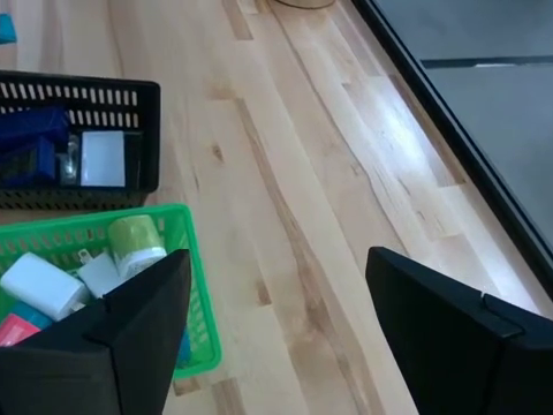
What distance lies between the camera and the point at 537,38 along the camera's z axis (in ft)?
8.46

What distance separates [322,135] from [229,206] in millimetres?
142

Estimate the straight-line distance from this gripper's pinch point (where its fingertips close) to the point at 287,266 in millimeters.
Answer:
218

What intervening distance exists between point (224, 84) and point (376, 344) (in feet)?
0.99

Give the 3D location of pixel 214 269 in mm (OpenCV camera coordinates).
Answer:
(-51, 51, 307)

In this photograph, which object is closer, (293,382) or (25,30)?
(293,382)

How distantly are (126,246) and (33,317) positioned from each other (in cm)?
7.1

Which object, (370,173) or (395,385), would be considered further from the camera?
(370,173)

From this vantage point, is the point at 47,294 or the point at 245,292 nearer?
the point at 47,294

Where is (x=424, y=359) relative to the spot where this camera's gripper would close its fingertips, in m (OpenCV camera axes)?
(0.028, 0.014, -0.028)

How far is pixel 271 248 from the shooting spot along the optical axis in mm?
329

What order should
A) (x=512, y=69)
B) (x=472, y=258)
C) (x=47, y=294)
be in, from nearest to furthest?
1. (x=47, y=294)
2. (x=472, y=258)
3. (x=512, y=69)

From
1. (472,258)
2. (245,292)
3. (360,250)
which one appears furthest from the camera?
(472,258)

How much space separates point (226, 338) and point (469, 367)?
0.775 feet

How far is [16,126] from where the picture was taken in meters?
0.29

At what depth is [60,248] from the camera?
25.0 centimetres

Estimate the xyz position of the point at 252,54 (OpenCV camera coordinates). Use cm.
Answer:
(-2.9, -18.5, 45.2)

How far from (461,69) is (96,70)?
7.496 feet

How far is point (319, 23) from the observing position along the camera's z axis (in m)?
0.52

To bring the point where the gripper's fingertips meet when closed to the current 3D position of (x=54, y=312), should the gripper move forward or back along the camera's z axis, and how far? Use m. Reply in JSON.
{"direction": "forward", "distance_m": 0.114}

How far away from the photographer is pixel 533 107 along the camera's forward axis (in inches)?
85.37

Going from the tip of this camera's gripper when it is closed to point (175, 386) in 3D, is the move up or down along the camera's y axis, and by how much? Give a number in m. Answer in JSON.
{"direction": "down", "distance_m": 0.107}

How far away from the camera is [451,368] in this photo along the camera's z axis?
0.07 m

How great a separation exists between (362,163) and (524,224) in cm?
17.7

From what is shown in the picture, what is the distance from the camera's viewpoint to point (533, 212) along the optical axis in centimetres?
176.5

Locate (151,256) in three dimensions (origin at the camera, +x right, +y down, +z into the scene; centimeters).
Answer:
(-8.0, 3.1, 23.4)

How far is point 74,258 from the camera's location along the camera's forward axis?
0.26 m
